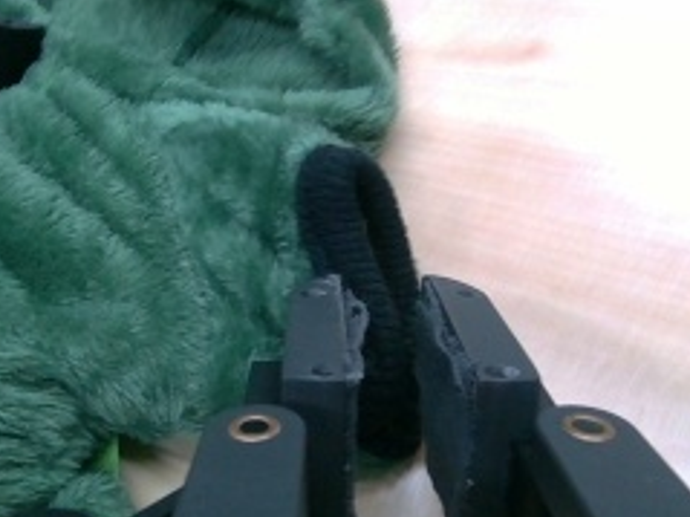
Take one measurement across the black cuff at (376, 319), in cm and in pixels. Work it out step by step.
Physical size ≈ 5.5 cm
Opposite edges: (327, 145), (415, 453)
Size in the image = √((415 - 327)² + (453 - 145)²) = 320 px
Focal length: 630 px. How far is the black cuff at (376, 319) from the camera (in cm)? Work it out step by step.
Depth = focal length × physical size / size in the image = 630 × 5.5 / 320 = 10.8 cm
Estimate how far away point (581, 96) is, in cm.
15.2
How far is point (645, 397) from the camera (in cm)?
11.2
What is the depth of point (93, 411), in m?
0.109
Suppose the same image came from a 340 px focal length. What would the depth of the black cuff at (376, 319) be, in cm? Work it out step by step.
Depth = focal length × physical size / size in the image = 340 × 5.5 / 320 = 5.8 cm
